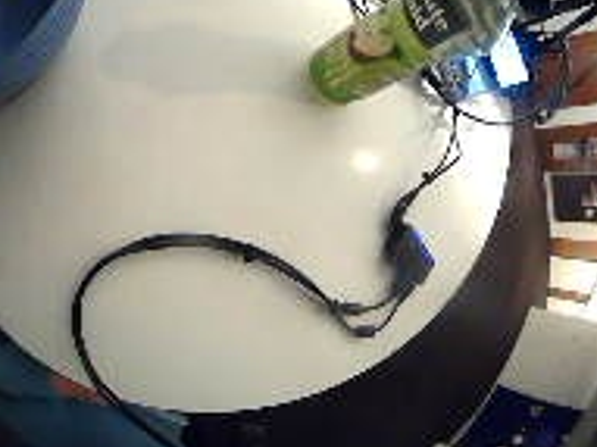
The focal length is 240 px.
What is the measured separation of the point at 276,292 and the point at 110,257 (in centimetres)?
13.5

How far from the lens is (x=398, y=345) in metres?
0.303

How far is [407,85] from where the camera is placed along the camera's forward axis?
24.9 cm

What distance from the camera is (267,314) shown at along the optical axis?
212 mm

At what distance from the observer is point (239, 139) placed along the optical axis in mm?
173

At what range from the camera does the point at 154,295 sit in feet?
0.545

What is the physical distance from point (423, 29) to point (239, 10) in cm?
15.9

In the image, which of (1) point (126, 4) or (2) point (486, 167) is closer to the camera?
(1) point (126, 4)

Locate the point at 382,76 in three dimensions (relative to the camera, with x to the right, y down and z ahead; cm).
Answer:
(6.4, -10.7, 14.6)

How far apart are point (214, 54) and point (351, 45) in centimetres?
11.0

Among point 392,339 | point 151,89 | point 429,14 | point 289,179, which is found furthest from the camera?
point 392,339

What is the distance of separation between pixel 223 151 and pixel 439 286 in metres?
0.346

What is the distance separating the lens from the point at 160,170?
0.151 metres

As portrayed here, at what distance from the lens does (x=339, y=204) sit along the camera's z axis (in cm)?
22.4

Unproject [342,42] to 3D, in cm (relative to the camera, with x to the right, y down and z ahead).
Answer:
(3.4, -13.9, 14.6)

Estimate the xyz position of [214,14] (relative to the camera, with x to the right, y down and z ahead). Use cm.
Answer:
(-7.5, -17.2, 14.1)

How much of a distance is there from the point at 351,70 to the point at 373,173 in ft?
0.375

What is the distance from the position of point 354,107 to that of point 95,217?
24.8 centimetres

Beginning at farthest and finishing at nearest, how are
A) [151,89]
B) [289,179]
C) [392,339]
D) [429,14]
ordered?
1. [392,339]
2. [289,179]
3. [151,89]
4. [429,14]

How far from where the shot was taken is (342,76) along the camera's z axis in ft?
0.539

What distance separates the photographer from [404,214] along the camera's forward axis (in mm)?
254

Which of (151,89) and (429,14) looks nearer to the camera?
(429,14)

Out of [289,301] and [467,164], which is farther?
[467,164]
